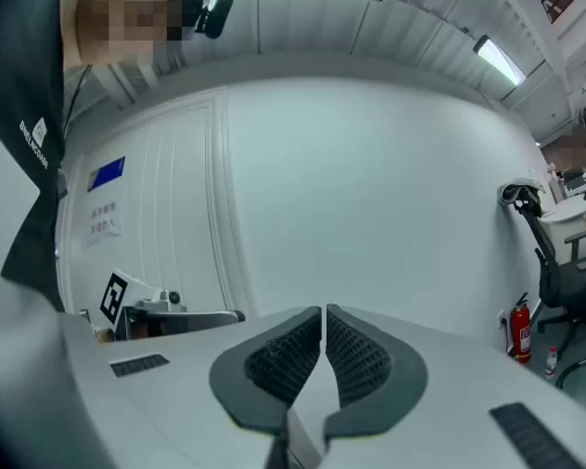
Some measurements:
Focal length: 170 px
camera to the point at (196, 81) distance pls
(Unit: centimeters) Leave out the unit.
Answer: 79.2
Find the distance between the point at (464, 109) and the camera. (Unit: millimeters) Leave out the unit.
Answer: 894
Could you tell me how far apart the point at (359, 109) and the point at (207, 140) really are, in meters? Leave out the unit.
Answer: 0.831
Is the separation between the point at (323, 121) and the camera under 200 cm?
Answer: Yes.
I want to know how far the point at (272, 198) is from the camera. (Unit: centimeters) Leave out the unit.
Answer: 69.1
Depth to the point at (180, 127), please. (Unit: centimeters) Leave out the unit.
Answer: 73.6
